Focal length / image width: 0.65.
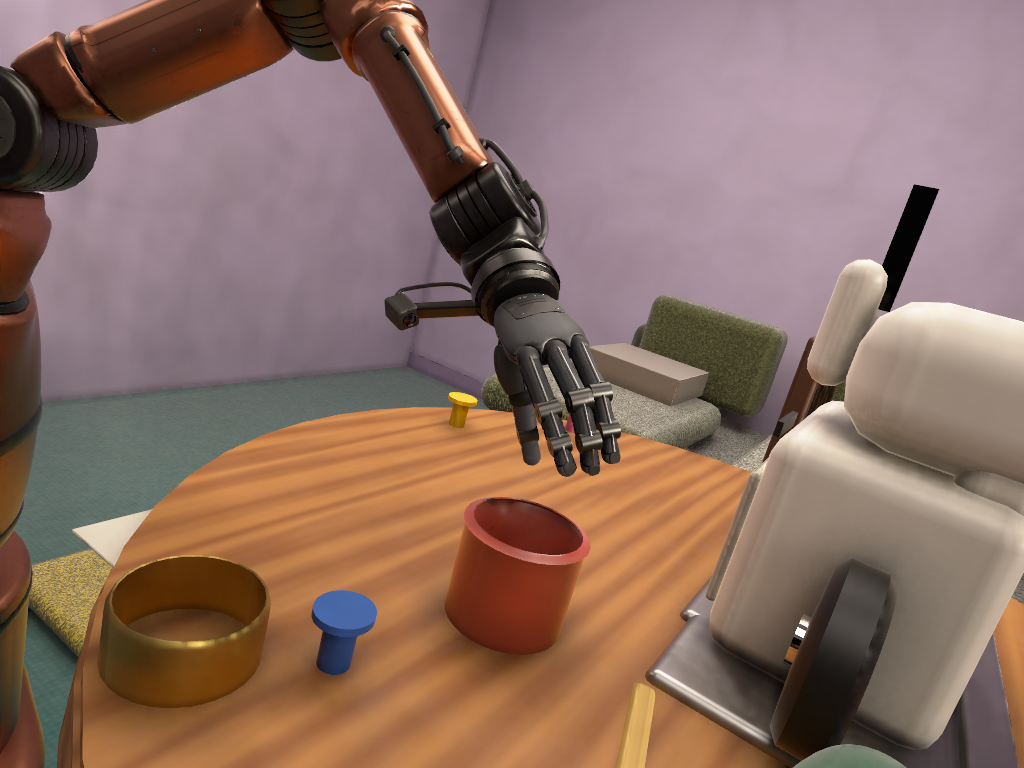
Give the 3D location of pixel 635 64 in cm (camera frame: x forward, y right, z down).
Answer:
(323.0, 58.7, -151.7)

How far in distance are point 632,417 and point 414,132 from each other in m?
1.68

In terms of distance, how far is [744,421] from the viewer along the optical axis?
3.11 metres

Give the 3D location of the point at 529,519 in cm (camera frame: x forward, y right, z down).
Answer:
(62.2, 1.6, 12.4)

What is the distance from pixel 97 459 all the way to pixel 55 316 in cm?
59.0

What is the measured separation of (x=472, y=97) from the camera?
3721mm

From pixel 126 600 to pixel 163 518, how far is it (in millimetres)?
152

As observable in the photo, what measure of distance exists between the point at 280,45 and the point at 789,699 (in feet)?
2.29

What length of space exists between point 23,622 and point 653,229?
2909mm

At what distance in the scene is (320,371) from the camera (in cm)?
352.4

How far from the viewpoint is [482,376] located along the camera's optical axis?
384.9 centimetres

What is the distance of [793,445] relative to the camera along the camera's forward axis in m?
0.55

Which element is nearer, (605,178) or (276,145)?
(276,145)

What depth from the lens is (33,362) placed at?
785mm

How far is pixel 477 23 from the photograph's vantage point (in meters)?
3.59

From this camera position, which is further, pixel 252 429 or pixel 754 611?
pixel 252 429

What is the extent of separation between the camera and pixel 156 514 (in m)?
0.60

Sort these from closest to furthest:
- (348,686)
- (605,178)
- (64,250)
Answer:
(348,686) → (64,250) → (605,178)

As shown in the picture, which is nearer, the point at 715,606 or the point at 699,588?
the point at 715,606

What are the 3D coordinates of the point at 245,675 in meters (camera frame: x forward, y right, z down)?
(0.442, -0.173, 0.189)

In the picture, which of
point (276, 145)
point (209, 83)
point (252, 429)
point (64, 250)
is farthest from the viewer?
point (276, 145)

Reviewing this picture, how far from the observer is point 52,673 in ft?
4.37

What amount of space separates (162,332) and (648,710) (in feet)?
8.87
